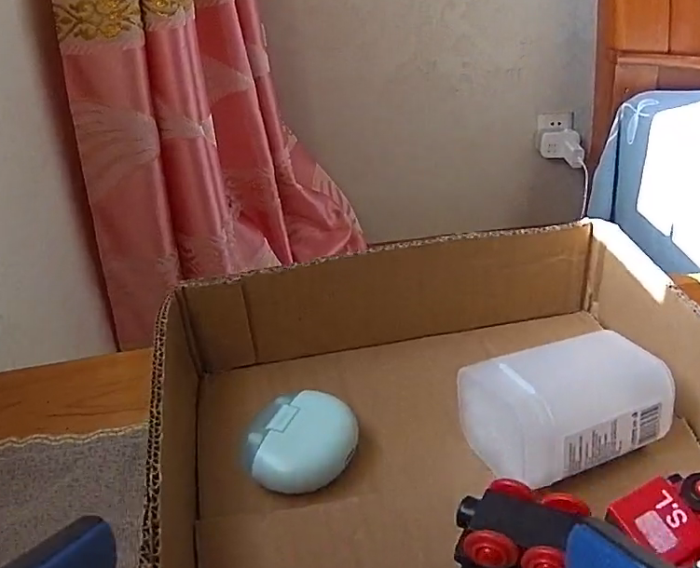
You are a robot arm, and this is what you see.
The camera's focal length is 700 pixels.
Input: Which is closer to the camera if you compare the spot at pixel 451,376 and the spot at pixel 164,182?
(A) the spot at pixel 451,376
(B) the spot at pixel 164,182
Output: (A) the spot at pixel 451,376
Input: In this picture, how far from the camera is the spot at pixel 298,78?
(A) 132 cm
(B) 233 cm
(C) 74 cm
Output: (A) 132 cm
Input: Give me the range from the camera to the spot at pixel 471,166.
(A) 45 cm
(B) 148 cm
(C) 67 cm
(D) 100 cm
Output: (B) 148 cm
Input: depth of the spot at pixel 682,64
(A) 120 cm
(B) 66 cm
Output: (A) 120 cm
